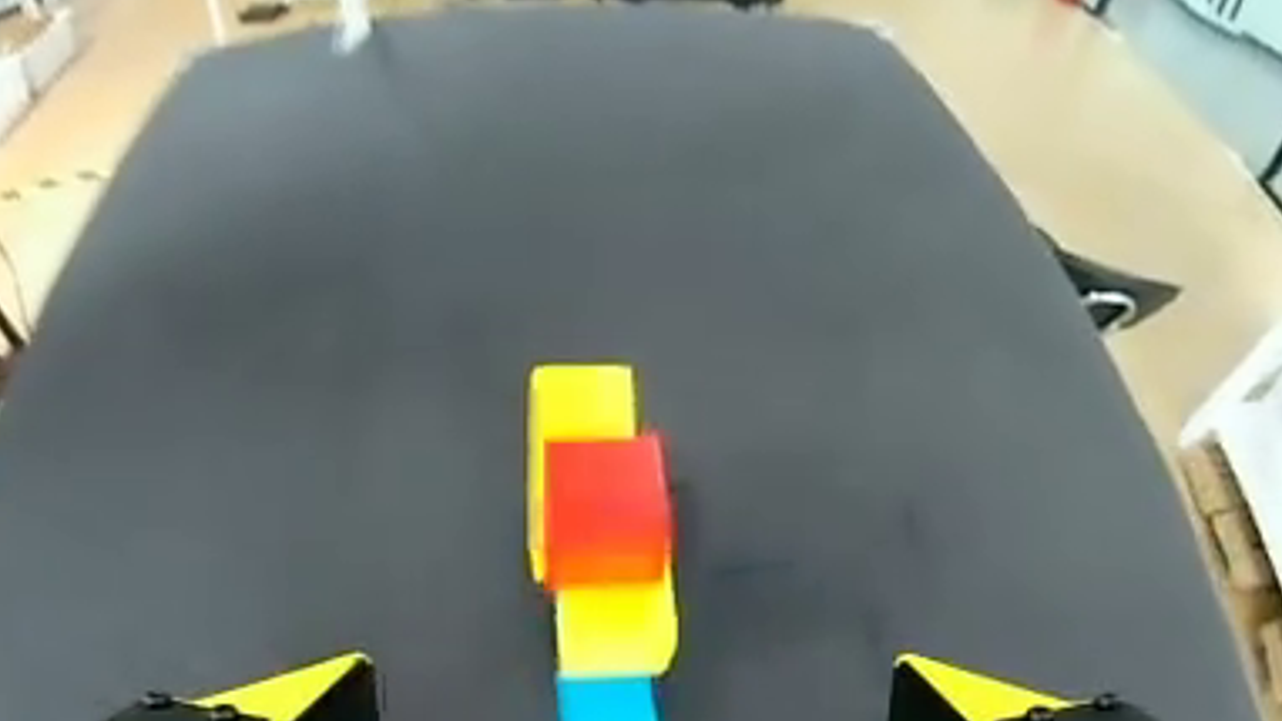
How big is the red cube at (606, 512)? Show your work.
Real size ≈ 3.6 cm
Edges: (602, 440), (611, 584)
Apparent size = sqrt((611 - 602)^2 + (584 - 440)^2) = 144 px
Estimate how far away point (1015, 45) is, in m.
2.592
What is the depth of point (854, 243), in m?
0.404
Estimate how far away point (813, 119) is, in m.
0.489
